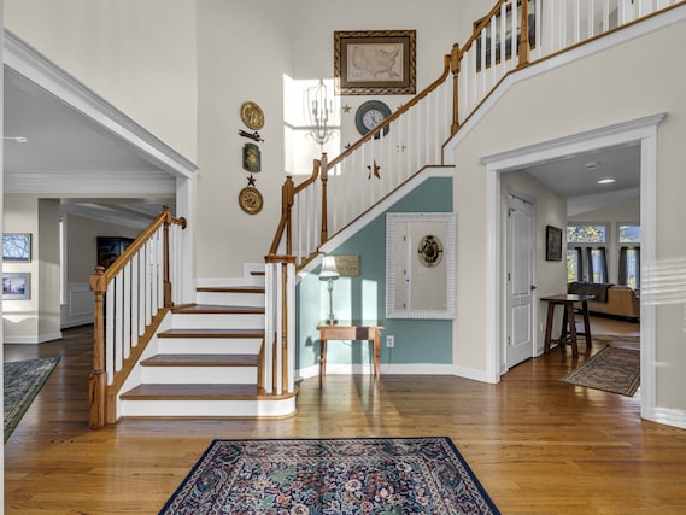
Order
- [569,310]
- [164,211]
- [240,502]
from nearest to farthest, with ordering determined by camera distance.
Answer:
[240,502] < [164,211] < [569,310]

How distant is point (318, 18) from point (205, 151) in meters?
2.88

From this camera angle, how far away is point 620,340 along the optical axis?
609 cm

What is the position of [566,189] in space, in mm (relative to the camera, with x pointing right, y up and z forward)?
(3424, 1036, 5687)

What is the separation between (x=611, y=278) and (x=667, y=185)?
9.01 metres

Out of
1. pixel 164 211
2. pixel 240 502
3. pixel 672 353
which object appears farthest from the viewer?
pixel 164 211

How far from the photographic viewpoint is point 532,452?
2443 millimetres

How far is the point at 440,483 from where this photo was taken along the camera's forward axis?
2.13 metres

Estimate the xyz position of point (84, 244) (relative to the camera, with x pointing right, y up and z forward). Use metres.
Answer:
(-5.64, 0.29, 8.19)

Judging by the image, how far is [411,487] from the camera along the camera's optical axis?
209cm

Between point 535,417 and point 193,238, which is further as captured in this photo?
point 193,238

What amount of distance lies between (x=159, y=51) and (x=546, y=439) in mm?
4681

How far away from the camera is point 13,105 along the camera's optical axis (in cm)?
309

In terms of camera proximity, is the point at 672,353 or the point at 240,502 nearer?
the point at 240,502

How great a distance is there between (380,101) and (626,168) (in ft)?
11.1

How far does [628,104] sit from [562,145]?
54cm

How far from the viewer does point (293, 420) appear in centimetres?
295

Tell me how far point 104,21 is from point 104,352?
2569 millimetres

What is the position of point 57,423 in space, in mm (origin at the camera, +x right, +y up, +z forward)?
(-2219, -1293, 2911)

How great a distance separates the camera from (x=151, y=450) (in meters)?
2.50

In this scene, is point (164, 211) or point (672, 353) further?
point (164, 211)

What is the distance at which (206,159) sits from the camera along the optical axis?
458 centimetres

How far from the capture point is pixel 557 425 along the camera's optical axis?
2.86 metres
